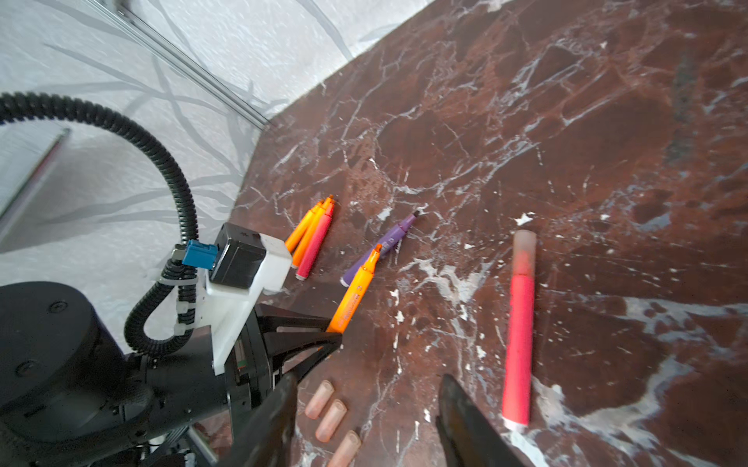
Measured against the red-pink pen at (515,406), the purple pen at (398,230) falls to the left in the image.
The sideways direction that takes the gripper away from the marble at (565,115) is left.
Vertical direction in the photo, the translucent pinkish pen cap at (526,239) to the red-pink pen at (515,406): down.
